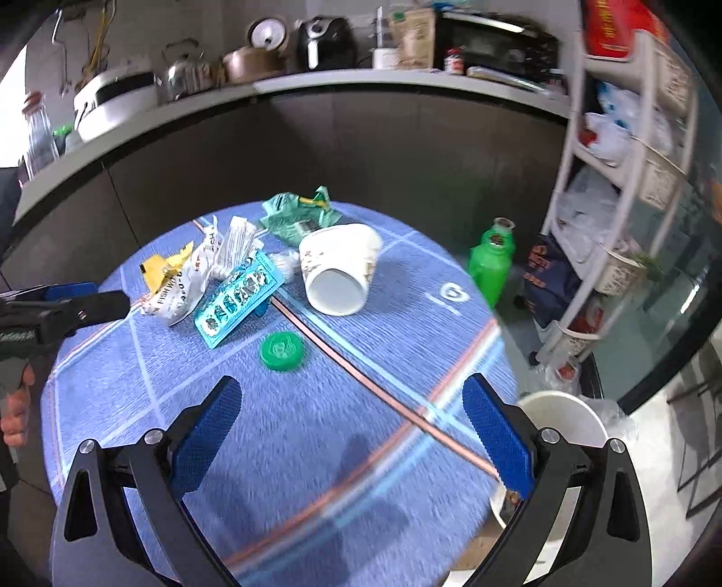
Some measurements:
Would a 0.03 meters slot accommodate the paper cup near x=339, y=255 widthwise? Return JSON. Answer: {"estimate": false}
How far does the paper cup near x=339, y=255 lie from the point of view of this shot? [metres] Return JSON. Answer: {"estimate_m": 0.239}
